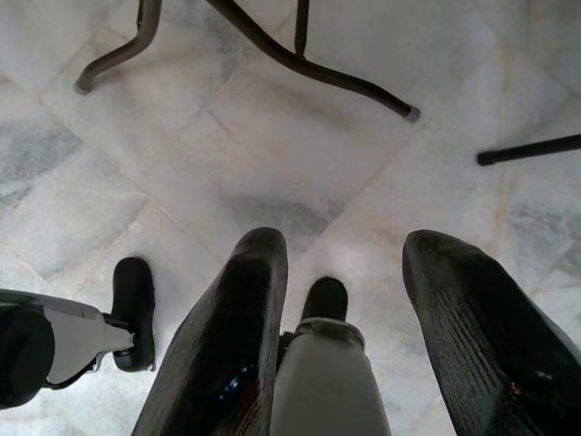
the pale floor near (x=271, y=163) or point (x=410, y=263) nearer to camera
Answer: Looks like point (x=410, y=263).
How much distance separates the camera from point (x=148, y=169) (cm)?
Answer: Point (x=148, y=169) sits about 67.3 centimeters away.
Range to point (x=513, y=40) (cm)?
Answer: Point (x=513, y=40) sits about 65.8 centimeters away.
